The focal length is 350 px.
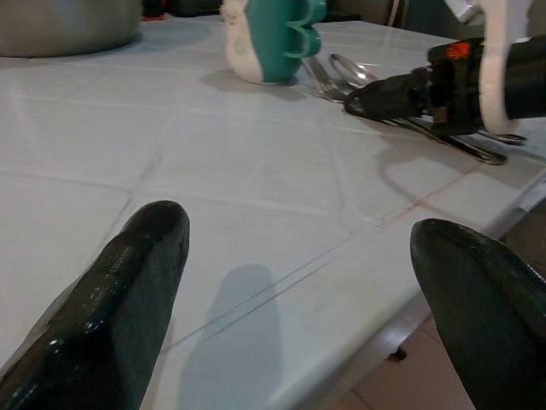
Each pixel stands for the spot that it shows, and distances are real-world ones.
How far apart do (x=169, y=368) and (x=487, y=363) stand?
0.283 ft

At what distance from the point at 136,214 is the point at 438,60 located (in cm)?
21.2

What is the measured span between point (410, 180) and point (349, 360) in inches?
4.65

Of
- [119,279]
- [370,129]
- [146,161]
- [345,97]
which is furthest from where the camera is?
[345,97]

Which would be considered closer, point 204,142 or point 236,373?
point 236,373

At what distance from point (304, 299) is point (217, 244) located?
46 mm

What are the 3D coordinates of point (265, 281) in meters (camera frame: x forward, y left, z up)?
(0.137, 0.004, -0.030)

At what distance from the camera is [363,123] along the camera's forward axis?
265 mm

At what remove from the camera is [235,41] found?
31.3cm

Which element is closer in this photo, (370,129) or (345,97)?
(370,129)

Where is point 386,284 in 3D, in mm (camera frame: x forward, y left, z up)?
(139, -45, -32)

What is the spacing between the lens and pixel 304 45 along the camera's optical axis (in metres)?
0.294

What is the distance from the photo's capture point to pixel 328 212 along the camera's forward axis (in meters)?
0.175

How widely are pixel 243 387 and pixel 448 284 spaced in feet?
0.215

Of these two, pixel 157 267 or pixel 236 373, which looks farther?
pixel 236 373

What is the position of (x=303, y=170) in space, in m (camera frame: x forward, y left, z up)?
(0.206, -0.017, 0.020)

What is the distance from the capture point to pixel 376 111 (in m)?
0.261

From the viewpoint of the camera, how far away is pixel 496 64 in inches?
7.65

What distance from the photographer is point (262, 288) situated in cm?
13.4

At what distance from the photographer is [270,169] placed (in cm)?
20.5

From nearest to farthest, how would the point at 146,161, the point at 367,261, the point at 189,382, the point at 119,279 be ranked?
the point at 119,279
the point at 189,382
the point at 367,261
the point at 146,161

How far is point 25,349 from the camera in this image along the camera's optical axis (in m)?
0.055

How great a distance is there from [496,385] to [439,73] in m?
0.203
